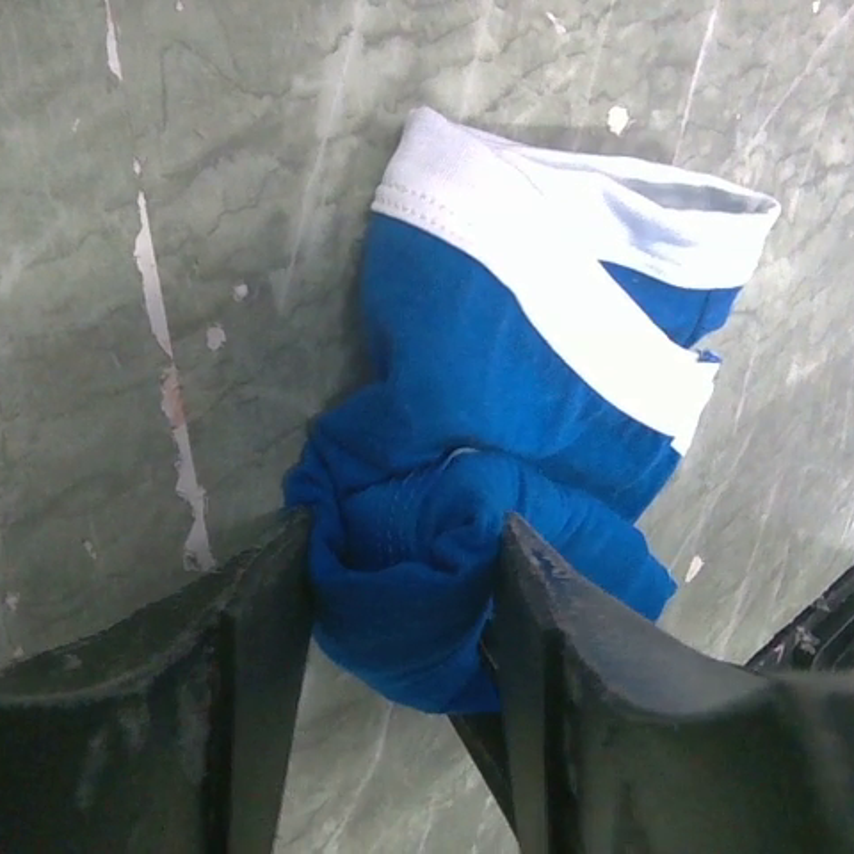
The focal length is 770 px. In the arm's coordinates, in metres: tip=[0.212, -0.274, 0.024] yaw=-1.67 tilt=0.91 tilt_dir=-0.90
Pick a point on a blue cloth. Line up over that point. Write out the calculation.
Blue cloth: at (477, 436)
Going straight down, the gripper lands at: (398, 521)
Gap right in the picture ≈ 0.013 m
Gap up in the picture ≈ 0.016 m
Picture right, in the arm's axes = (cos(yaw), sin(yaw)) = (cos(-1.67), sin(-1.67)) = (-0.099, -0.995)
Picture up, in the arm's axes = (-sin(yaw), cos(yaw)) = (0.995, -0.099)
Move = gap right × picture right + gap up × picture up = 0.013 × (-0.099, -0.995) + 0.016 × (0.995, -0.099) = (0.015, -0.015) m
Target = tip + move = (0.212, -0.274) + (0.015, -0.015) = (0.227, -0.289) m
Length of the move = √(0.015² + (-0.015)²) = 0.021 m
Lined up already (within 0.02 m)? 0.021 ≥ 0.02, so no
